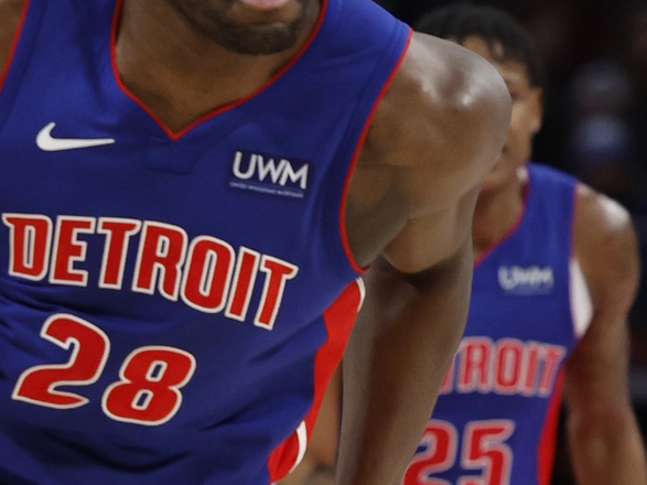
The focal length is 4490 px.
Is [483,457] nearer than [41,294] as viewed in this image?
No

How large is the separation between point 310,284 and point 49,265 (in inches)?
15.5

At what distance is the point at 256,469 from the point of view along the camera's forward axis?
6813 millimetres

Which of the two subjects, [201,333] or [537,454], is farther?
[537,454]

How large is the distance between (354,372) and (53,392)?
0.91 meters

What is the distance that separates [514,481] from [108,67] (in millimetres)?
2617

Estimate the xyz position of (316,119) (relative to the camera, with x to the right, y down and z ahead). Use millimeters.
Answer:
(-10, -177, 6475)

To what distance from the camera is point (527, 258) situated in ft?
29.9

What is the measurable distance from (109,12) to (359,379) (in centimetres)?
91

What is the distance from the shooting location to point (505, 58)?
8.88 metres

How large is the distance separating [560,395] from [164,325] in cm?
311

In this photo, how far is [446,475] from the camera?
884 cm

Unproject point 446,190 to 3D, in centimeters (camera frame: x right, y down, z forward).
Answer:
(18, -8, 662)

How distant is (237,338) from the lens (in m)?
6.47

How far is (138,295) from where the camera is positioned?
6.39 metres

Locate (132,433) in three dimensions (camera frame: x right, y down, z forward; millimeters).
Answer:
(-276, 277, 6497)

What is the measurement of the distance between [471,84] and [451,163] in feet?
0.46

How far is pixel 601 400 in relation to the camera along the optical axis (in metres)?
9.12

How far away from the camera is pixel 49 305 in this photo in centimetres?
646

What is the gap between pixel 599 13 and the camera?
24712mm
